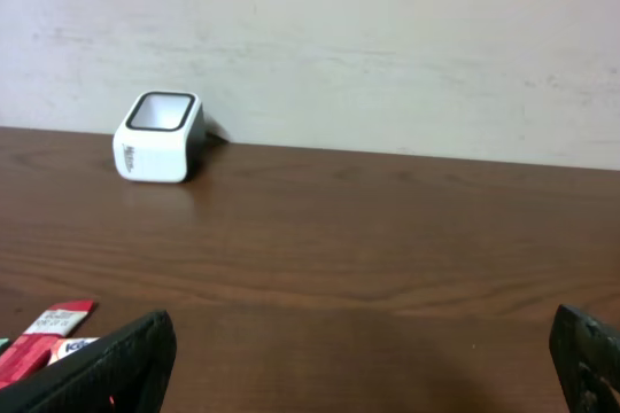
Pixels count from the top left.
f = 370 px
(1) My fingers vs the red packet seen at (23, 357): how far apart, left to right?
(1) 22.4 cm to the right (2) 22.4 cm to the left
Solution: 2
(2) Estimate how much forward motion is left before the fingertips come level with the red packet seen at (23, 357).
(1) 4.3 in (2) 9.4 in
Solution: 1
